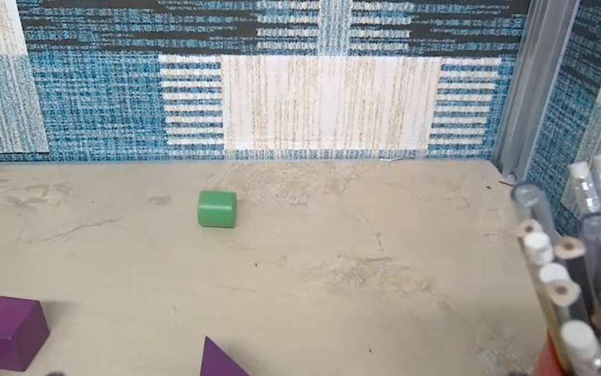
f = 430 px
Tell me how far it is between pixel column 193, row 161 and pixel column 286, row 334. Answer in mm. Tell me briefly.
I get 291 mm.

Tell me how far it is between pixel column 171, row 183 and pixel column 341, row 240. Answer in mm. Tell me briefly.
I get 190 mm.

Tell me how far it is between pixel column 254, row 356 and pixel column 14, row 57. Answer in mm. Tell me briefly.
I get 407 mm.

